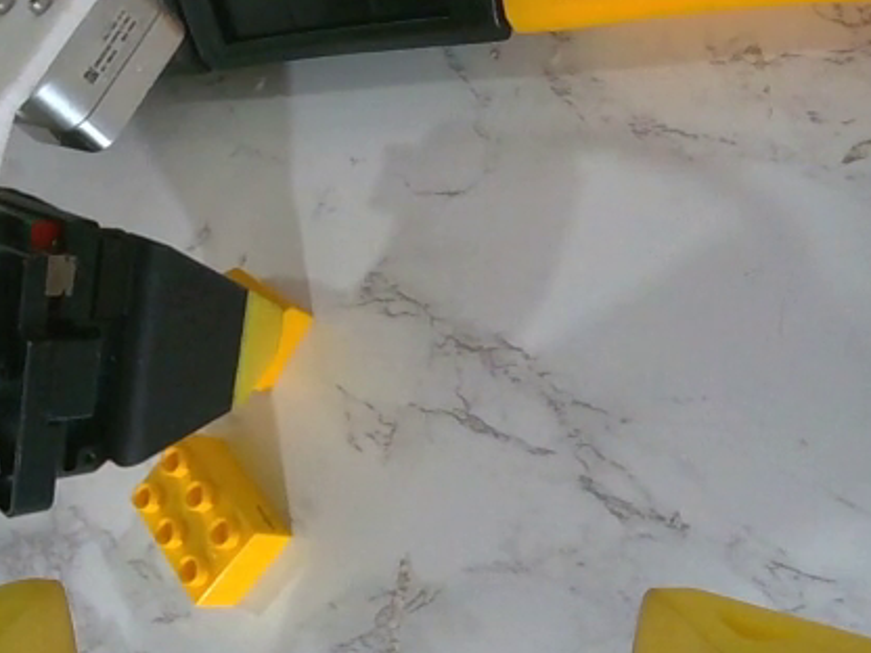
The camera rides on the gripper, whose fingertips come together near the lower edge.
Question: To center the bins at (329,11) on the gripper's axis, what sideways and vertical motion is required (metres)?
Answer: 0.009 left and 0.048 up

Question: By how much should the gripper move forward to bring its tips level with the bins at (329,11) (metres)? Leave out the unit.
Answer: 0.219

